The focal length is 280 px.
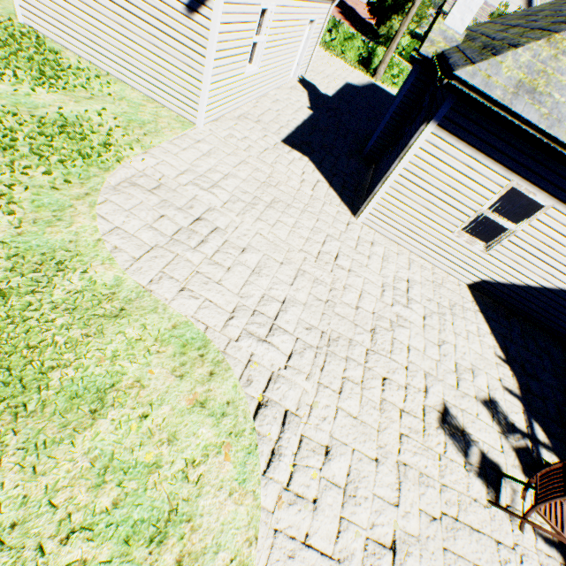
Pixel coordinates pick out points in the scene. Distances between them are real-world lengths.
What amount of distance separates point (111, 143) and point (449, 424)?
8.18 metres

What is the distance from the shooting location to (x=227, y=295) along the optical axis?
4.66m

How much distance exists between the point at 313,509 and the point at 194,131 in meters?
8.04

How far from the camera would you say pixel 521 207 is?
643 centimetres

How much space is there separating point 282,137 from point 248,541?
9.42m

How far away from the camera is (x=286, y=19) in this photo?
8.74 meters

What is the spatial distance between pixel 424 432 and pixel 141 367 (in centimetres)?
438

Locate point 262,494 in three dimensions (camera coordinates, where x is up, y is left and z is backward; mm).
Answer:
(-2425, 238, -3240)

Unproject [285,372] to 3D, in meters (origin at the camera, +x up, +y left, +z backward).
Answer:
(-1.34, -0.03, -4.23)

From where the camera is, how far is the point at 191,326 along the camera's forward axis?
4.12 m

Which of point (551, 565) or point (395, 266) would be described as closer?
point (551, 565)

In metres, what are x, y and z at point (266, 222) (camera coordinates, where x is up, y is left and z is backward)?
(1.32, 0.36, -6.15)

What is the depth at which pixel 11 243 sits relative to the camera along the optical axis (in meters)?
3.86

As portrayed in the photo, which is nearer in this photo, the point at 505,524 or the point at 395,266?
the point at 505,524

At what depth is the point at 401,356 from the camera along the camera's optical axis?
17.4 feet

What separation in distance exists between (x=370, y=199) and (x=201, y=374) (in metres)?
5.85

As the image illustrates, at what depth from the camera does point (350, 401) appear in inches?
172

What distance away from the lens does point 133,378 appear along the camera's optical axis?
3.46 metres

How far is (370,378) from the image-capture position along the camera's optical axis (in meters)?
4.77

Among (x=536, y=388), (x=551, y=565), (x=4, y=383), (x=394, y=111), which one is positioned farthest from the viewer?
(x=394, y=111)

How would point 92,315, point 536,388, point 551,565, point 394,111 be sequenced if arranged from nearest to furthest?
point 92,315 → point 551,565 → point 536,388 → point 394,111

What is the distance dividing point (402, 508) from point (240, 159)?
24.8 feet

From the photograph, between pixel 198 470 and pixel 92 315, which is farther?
pixel 92 315
